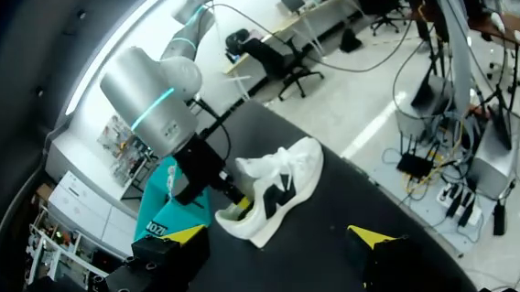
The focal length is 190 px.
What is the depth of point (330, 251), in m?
0.314
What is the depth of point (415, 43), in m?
1.672
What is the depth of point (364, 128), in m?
1.444
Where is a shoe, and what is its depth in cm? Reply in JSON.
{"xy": [288, 173], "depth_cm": 39.1}
